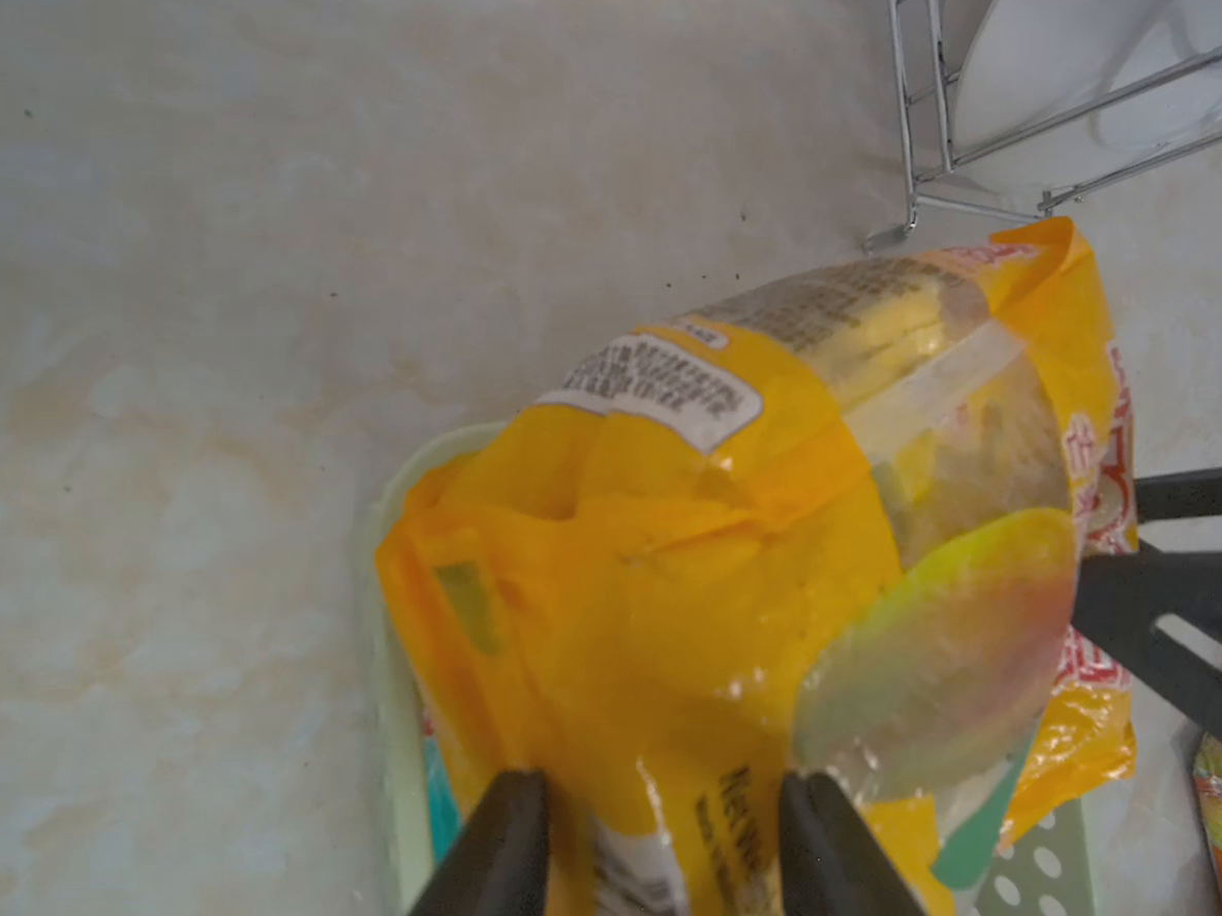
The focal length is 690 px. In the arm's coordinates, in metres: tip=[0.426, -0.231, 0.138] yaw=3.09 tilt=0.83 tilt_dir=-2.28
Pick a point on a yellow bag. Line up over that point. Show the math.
Yellow bag: pixel (739, 574)
Spot straight below the gripper: (644, 791)
Gap right in the image ≈ -0.003 m
Gap up in the image ≈ 0.029 m
Image right, in the arm's axes = (cos(yaw), sin(yaw)) = (cos(3.09), sin(3.09)) = (-0.999, 0.052)
Image up, in the arm's axes = (-sin(yaw), cos(yaw)) = (-0.052, -0.999)
Move = gap right · image right + gap up · image up = -0.003 · (-0.999, 0.052) + 0.029 · (-0.052, -0.999) = (0.001, -0.029) m
Goal = tip + move = (0.426, -0.231) + (0.001, -0.029) = (0.427, -0.260) m
Length of the move = √(0.001² + (-0.029)²) = 0.029 m
Lined up already (within 0.02 m)? 0.029 ≥ 0.02, so no
